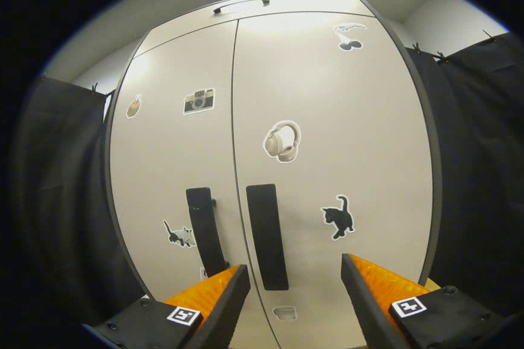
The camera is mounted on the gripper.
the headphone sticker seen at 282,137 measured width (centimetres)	4
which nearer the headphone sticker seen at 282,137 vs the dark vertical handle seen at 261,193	dark vertical handle
